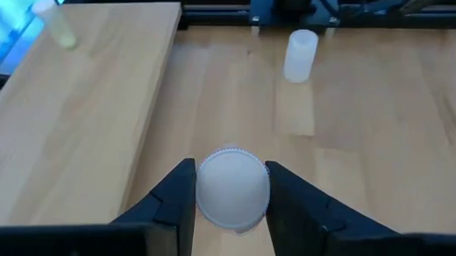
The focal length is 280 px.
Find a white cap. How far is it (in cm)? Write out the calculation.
Location: (232, 174)
Edge pixels: (233, 148), (233, 230)
Size in pixels = 230 - 148 = 82 px
Physical size ~ 2.7 cm
Distance = focal length * physical size / size in pixels = 280 * 2.7 / 82 = 9.2 cm
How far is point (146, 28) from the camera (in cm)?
38.9
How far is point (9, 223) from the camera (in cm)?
25.5
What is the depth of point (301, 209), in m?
0.07
